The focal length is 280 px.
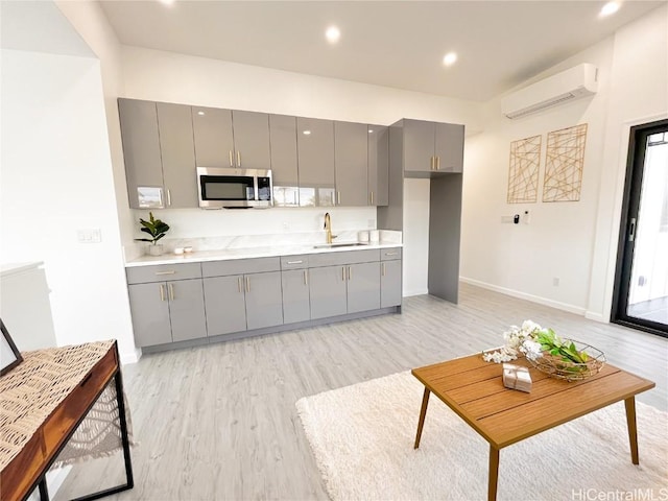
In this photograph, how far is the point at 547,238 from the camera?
150 inches

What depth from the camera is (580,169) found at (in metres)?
3.42

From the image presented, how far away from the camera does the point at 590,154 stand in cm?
333

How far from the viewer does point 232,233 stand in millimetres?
3387

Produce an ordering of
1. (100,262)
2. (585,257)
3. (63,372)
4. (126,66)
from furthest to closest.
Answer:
(585,257) > (126,66) > (100,262) > (63,372)

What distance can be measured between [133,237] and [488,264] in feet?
16.5

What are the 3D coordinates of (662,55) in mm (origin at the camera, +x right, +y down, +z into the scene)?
(3155, -1871, 2680)

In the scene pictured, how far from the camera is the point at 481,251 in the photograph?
484cm

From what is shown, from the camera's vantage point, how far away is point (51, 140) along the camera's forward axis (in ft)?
7.29

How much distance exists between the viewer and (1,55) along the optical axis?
208 centimetres

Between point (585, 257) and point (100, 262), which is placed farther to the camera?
point (585, 257)

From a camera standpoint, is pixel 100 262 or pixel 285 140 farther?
pixel 285 140

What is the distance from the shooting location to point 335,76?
3.61 meters

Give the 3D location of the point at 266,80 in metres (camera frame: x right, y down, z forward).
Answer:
(-0.81, -2.04, 3.36)

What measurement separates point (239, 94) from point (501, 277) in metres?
4.60

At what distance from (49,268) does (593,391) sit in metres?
3.75

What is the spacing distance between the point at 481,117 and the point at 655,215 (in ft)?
8.60

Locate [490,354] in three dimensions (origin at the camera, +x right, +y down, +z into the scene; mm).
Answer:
(915, 609, 1635)

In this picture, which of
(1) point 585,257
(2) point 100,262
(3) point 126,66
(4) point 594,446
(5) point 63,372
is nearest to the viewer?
(5) point 63,372

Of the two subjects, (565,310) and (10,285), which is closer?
(10,285)

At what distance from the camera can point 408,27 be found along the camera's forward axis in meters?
2.73

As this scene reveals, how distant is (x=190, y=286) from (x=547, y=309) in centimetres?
439

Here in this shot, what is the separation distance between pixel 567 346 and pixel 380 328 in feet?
6.40
